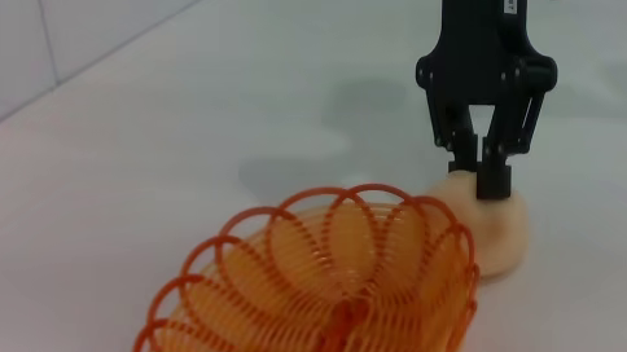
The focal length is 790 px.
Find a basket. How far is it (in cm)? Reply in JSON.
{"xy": [350, 290], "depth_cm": 40.4}
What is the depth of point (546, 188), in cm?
50.5
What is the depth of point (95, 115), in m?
0.614
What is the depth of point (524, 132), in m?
0.405
